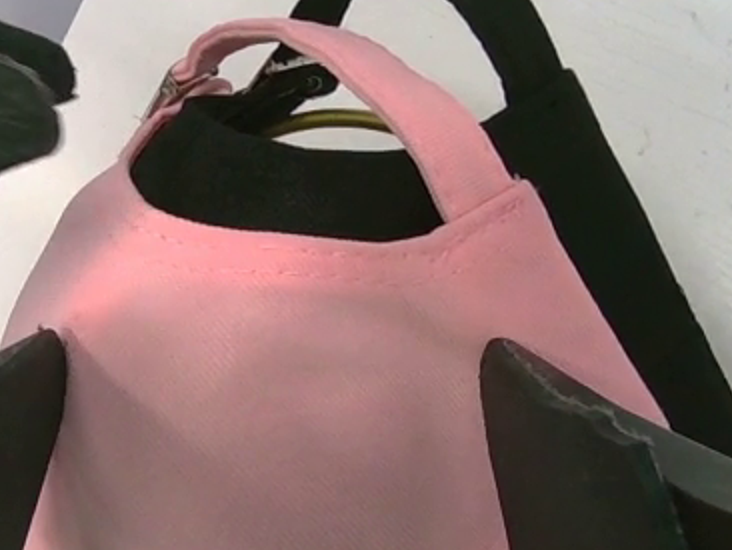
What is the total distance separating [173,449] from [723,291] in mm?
257

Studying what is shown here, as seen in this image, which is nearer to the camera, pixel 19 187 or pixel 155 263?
pixel 155 263

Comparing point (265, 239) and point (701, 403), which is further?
point (701, 403)

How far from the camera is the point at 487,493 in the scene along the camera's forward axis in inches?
5.64

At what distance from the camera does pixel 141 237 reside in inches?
5.51

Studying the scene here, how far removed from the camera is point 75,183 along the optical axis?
52.7cm

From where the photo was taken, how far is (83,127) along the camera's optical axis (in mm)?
528

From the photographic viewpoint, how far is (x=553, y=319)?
15.1 centimetres

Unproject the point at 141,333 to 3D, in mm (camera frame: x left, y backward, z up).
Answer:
(40, -137, -10)

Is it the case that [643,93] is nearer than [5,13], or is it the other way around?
[643,93]

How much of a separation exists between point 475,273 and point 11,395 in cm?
8.2

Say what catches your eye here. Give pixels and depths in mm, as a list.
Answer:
- black hat (605,259): 165 mm
- crown (305,459): 136 mm

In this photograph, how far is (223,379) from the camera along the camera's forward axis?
0.441ft

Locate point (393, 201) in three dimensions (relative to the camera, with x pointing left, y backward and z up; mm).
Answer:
(-5, -144, 14)

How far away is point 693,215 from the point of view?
33.1 cm

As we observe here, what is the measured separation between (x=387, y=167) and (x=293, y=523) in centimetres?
6.6

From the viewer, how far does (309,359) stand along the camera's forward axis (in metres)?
0.135

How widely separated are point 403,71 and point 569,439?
82 mm
